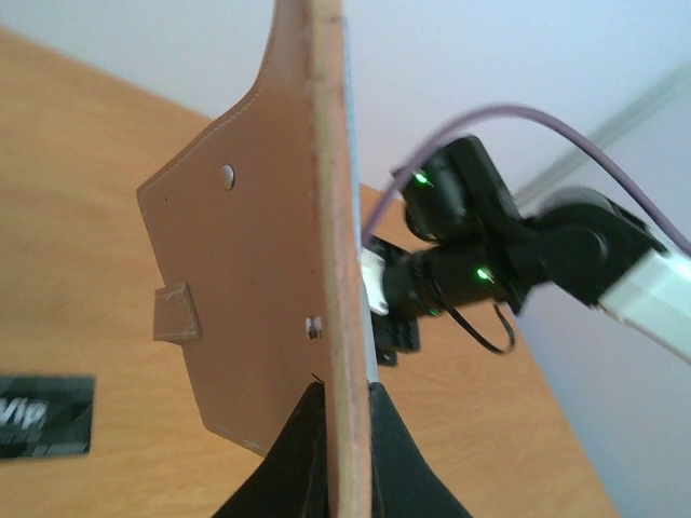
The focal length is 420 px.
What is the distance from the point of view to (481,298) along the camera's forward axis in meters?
0.318

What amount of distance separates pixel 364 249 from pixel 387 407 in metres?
0.301

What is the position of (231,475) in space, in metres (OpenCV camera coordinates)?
(-0.084, 0.166, 0.318)

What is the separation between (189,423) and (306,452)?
297 mm

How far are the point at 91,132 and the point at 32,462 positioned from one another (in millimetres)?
316

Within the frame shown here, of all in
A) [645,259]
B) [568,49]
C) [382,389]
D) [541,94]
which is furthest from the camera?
[541,94]

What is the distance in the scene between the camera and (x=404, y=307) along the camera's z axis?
357 millimetres

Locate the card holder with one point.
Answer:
(248, 280)

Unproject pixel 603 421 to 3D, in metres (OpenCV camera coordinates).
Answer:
(0.463, 0.294, 0.743)

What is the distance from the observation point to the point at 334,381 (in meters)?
0.071

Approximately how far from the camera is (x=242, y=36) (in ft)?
1.669

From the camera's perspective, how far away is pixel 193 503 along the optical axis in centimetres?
29.0

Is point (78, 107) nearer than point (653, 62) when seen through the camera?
Yes

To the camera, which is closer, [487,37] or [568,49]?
[487,37]

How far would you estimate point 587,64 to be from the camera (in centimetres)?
69.6

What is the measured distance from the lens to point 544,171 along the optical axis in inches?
35.27

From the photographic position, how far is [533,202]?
3.016 ft

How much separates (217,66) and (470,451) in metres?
0.576
